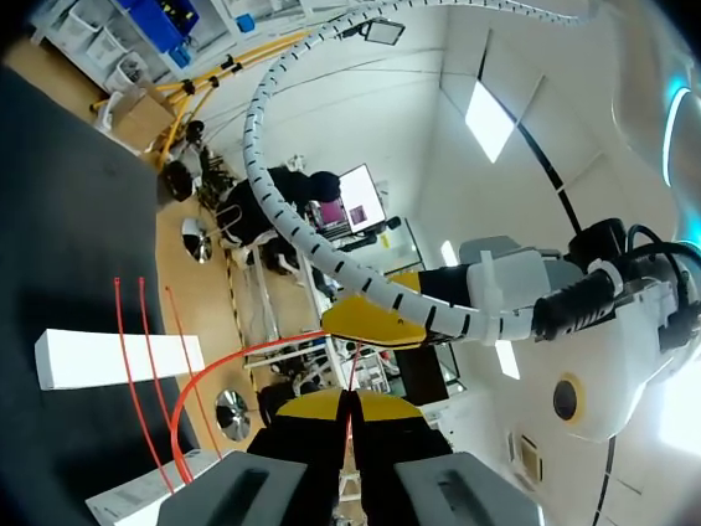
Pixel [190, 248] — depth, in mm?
1660 millimeters.
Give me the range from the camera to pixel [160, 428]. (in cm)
29.5 centimeters.
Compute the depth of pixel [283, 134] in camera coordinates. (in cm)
258.3 centimeters.
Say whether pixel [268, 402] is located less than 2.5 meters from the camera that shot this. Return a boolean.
True
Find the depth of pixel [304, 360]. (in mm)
2886 millimeters.
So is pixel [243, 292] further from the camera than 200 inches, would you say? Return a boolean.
False
